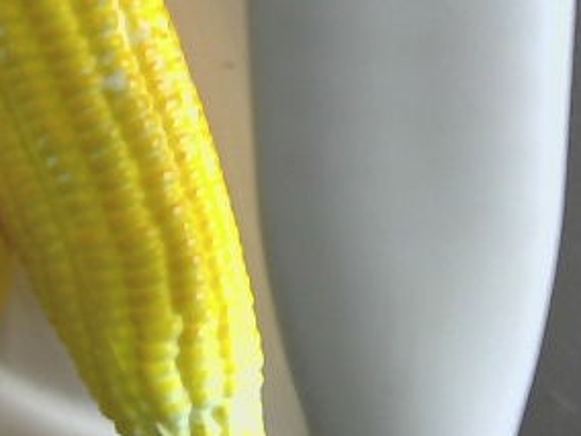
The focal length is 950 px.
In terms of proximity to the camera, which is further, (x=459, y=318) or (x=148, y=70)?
(x=148, y=70)

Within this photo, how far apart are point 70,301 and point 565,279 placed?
120 millimetres

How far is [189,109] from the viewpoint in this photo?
18.7cm

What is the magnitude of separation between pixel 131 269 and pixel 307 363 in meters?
0.082

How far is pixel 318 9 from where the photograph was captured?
104mm

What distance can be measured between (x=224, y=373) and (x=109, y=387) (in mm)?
24

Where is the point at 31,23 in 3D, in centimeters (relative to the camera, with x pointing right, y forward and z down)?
(-4.9, 17.8, -3.7)

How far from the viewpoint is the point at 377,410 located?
0.109 metres

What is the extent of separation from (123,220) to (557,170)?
0.098 m

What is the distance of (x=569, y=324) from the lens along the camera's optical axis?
0.238 m

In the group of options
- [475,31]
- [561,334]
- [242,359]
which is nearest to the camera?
[475,31]

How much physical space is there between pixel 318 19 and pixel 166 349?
0.106 m

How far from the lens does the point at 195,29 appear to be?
0.747 ft

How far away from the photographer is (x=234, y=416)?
8.23 inches

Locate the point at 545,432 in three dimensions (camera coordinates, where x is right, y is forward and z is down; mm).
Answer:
(65, 246, 55)

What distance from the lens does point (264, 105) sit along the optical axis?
0.361 feet

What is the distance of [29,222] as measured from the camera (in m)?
0.192

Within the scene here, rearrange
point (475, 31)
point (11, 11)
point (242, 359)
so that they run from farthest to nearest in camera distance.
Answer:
point (242, 359) → point (11, 11) → point (475, 31)

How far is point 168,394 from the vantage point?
7.82 inches

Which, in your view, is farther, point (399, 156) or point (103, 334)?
point (103, 334)

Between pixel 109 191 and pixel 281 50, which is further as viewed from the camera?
pixel 109 191

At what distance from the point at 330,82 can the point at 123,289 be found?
97 mm

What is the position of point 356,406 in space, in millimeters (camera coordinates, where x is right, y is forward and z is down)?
(8, 110, 21)
